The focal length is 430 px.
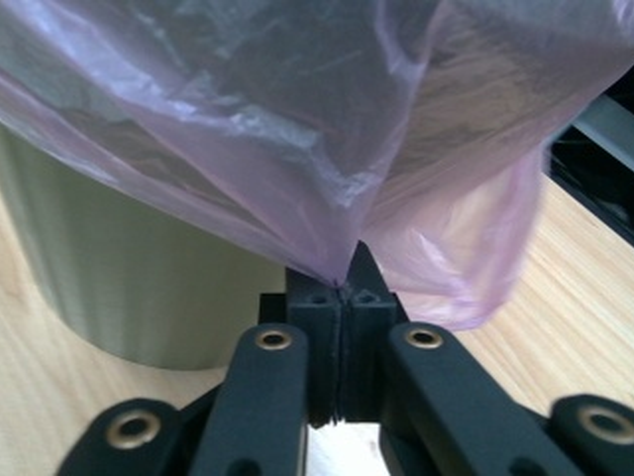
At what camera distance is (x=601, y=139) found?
5.716 ft

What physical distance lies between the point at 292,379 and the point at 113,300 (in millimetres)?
113

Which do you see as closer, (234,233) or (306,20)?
(306,20)

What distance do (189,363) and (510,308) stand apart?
0.768 ft

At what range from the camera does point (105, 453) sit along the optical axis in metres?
0.049

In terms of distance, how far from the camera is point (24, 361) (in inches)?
6.94

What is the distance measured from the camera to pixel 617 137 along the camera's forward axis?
1716mm

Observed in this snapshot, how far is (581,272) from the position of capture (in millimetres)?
385

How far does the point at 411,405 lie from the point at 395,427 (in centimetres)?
1.4

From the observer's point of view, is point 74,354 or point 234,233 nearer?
point 234,233

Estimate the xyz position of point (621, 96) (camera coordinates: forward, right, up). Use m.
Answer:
(1.727, 1.165, 0.546)

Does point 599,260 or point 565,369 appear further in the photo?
point 599,260

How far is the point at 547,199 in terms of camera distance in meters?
0.443

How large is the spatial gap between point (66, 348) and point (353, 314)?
16.5cm

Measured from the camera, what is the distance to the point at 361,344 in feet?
0.262

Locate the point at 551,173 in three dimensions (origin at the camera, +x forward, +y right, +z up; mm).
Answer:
(1973, 1035, 286)

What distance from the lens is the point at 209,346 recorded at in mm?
182
